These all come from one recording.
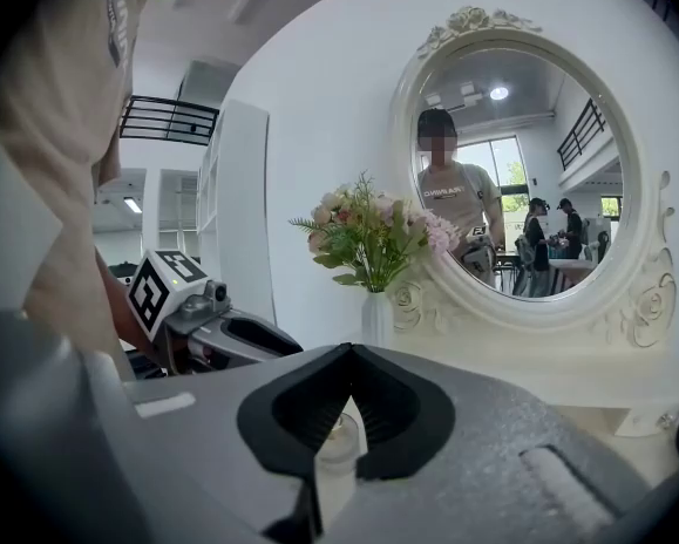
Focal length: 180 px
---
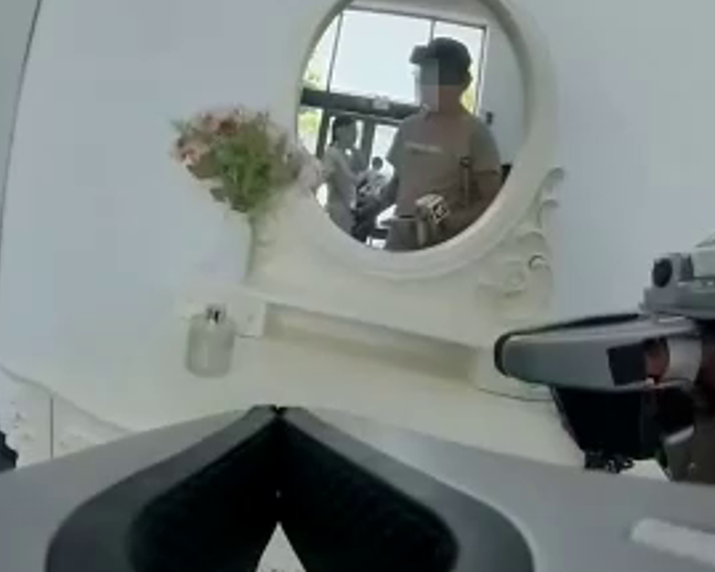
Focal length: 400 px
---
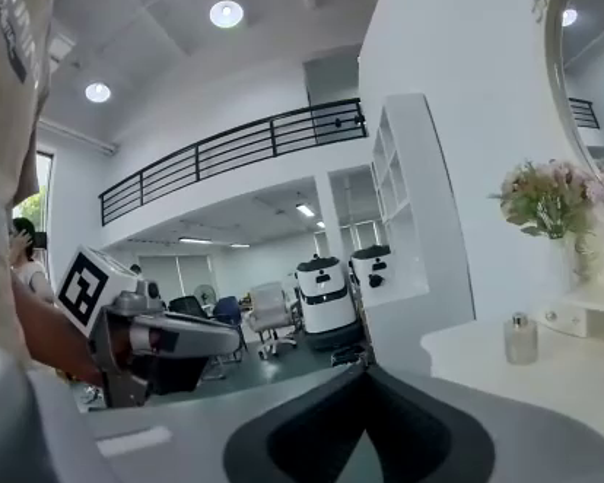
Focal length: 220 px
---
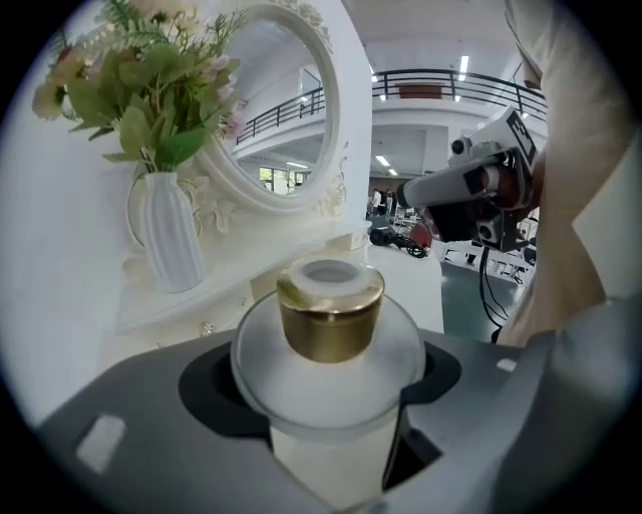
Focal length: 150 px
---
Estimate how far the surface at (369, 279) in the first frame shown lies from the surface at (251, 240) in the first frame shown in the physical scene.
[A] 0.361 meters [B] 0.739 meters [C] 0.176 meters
[B] 0.739 meters
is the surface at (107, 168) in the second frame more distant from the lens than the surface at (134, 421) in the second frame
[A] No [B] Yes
[B] Yes
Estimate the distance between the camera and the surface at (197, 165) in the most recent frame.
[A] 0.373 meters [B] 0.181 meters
[B] 0.181 meters
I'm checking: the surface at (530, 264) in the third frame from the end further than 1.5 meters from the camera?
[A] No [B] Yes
[A] No
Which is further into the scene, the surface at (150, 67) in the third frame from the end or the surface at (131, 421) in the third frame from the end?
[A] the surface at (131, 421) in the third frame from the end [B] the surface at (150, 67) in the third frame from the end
[B] the surface at (150, 67) in the third frame from the end
